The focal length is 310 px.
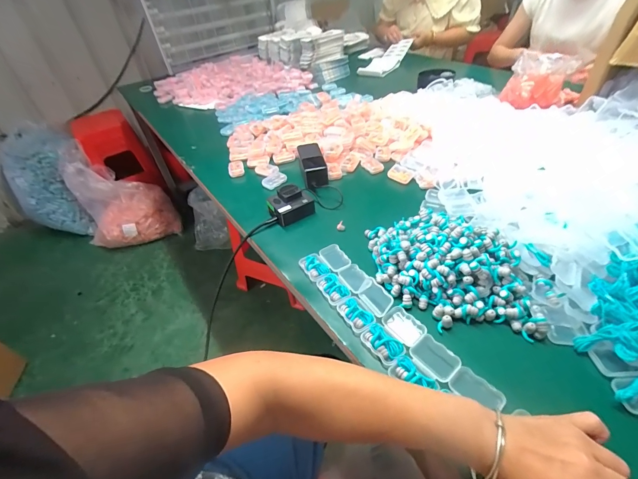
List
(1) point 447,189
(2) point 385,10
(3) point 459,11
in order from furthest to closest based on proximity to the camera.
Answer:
1. (2) point 385,10
2. (3) point 459,11
3. (1) point 447,189

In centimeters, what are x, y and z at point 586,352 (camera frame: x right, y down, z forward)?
(33.2, 14.0, 38.9)

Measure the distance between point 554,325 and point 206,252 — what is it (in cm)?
159.2

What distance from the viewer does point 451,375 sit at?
0.377m

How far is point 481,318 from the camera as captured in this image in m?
0.431

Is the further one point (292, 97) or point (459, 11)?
point (459, 11)

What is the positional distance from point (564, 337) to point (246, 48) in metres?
1.898

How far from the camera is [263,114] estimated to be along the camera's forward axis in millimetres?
1067

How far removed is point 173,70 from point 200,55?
0.584 ft

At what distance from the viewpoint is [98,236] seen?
1.896m

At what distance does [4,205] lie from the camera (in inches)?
80.65

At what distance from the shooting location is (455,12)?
138.2 centimetres

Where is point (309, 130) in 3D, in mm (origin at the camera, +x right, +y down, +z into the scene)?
(-26, -301, 869)

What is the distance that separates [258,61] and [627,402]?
1609 mm

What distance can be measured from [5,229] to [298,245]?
2.579 meters

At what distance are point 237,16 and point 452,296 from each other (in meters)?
1.894

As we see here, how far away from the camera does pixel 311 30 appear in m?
1.288

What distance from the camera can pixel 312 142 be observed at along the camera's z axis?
2.655 ft

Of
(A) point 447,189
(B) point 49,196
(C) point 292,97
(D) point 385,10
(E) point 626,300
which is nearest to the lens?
(E) point 626,300

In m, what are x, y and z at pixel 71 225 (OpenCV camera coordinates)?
(-1.544, -0.090, 1.961)

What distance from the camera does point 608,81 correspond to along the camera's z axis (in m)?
0.687

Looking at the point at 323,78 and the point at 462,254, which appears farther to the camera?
the point at 323,78

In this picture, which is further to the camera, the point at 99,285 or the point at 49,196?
the point at 49,196
